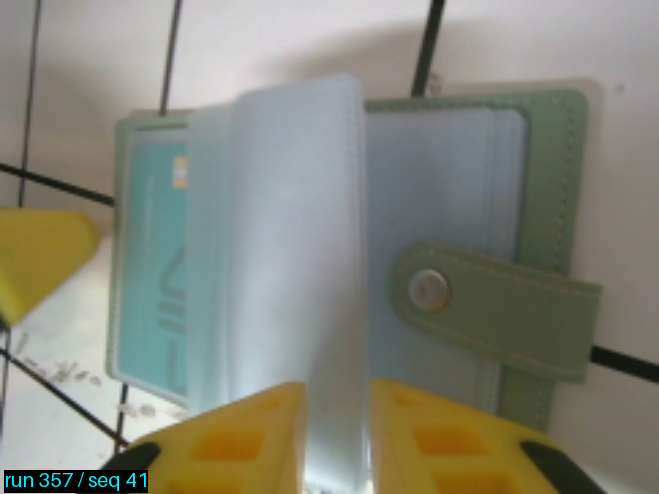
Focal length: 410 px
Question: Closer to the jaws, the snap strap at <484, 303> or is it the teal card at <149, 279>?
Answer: snap strap

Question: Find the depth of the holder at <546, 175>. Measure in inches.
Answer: 3.7

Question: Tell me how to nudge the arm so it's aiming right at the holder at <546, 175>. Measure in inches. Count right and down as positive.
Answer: 1.9, -1.8

